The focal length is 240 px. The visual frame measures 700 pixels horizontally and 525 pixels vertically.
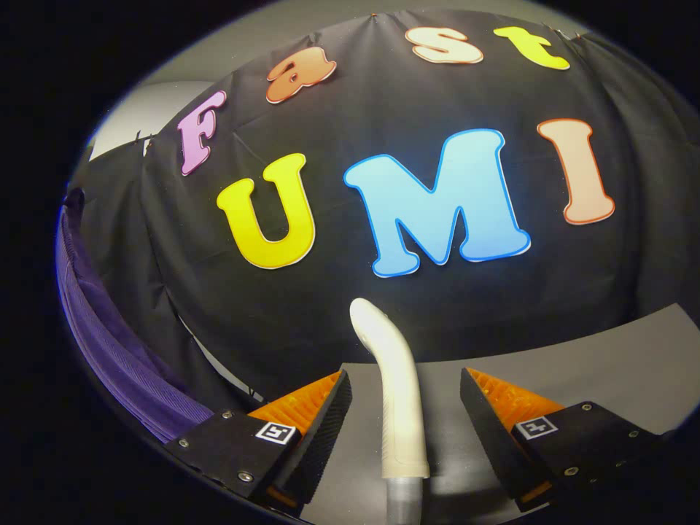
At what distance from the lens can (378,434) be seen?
179 millimetres

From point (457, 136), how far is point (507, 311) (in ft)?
1.55

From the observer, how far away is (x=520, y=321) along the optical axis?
1.510ft

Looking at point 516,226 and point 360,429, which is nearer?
point 360,429

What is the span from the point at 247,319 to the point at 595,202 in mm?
1036

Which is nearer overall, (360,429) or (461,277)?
(360,429)

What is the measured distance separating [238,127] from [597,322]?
1248 millimetres

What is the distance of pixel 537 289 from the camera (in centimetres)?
42.1

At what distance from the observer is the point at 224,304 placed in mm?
736

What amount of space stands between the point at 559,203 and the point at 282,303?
77.3 cm

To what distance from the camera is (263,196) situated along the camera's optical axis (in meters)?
0.61

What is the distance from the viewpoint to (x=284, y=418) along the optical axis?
0.09m

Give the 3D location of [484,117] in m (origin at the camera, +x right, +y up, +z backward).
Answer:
(0.250, 0.353, -0.345)

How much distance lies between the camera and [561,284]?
389 mm

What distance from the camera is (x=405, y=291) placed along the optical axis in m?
0.55

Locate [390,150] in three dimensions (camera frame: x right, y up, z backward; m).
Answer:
(0.074, 0.276, -0.456)

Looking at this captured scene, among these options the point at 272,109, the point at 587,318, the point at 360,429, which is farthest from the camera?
the point at 272,109
